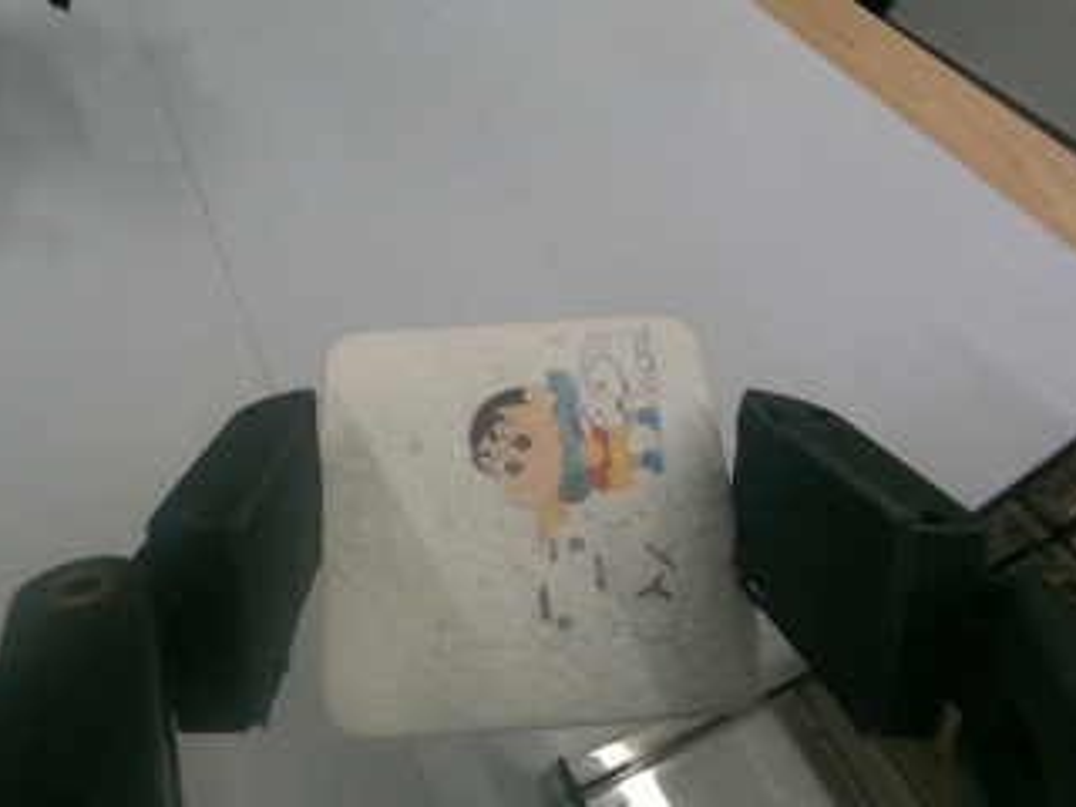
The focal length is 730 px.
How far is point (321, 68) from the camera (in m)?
0.31
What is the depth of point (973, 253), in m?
0.28
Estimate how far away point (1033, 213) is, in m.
0.32
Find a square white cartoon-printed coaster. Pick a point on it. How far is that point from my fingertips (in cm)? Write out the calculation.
Where the fingertips would meet: at (520, 444), depth ~ 11.2 cm
Square white cartoon-printed coaster: at (536, 606), depth ~ 8.4 cm
Forward = object depth - fingertip depth = 8.4 - 11.2 = -2.8 cm
Right of the fingertips ~ 0.0 cm
Down from the fingertips ~ 1.7 cm
Straight-line distance = sqrt(forward**2 + right**2 + down**2) = sqrt((-2.8)**2 + 0.0**2 + 1.7**2) = 3.3 cm
